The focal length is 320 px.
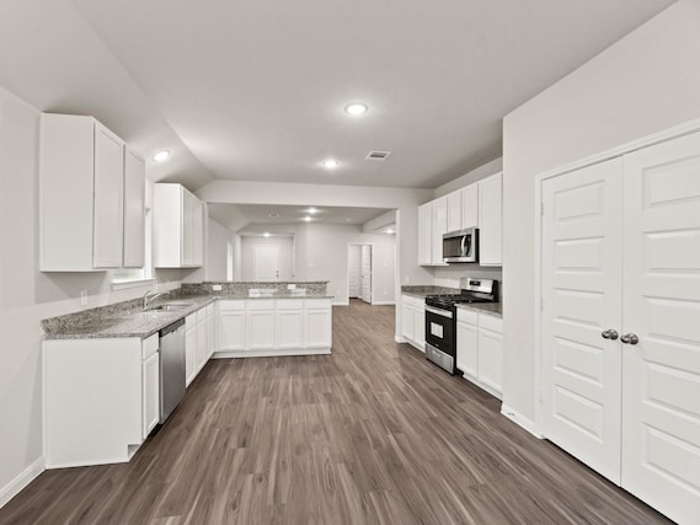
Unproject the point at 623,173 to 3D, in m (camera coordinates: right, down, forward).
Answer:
(1.61, -0.53, 1.96)

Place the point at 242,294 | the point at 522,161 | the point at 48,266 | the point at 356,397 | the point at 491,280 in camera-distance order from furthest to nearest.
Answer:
1. the point at 242,294
2. the point at 491,280
3. the point at 356,397
4. the point at 522,161
5. the point at 48,266

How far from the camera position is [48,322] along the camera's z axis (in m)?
2.03

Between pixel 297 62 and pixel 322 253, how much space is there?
805 centimetres

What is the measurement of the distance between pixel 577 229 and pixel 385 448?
2058 mm

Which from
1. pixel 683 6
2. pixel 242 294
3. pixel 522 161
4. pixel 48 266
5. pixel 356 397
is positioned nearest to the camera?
pixel 683 6

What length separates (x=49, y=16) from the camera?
1.49 metres

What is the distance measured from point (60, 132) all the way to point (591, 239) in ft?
11.7

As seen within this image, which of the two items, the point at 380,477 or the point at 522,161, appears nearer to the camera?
the point at 380,477

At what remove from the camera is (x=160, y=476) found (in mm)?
1959

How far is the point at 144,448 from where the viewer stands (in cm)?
224

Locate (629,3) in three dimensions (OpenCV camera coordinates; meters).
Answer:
(1.41, -1.32, 1.68)

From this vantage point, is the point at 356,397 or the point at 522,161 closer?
the point at 522,161

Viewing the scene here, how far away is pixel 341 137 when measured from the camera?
3.34 metres

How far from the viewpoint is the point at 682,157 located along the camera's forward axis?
169 cm

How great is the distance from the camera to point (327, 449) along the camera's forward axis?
231 centimetres

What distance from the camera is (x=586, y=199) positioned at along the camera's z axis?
2178 mm

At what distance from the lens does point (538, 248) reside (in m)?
2.54

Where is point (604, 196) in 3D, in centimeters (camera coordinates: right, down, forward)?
(159, -42, 207)

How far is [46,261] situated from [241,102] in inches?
71.9

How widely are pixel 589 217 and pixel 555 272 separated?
0.46 metres

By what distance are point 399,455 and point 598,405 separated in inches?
52.5
